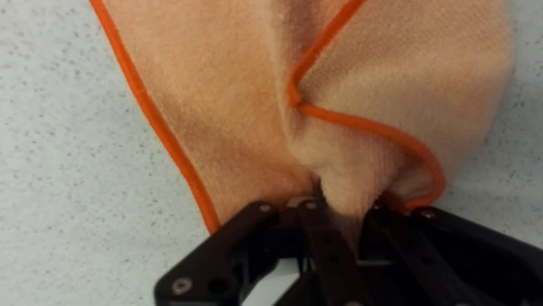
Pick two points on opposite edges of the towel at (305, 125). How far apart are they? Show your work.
True span ≈ 16.3 cm
Opposite edges: (151, 125), (489, 125)
Apparent span = 489 − 151 = 338 px
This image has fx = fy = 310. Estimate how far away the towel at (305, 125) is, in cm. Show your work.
Distance = focal length × true span / apparent span = 310 × 16.3 / 338 = 14.9 cm
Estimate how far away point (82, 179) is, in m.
0.177
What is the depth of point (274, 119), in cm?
14.3
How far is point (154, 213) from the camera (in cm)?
18.6
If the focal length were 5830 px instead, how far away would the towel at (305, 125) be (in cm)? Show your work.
Distance = focal length × true span / apparent span = 5830 × 16.3 / 338 = 281.2 cm
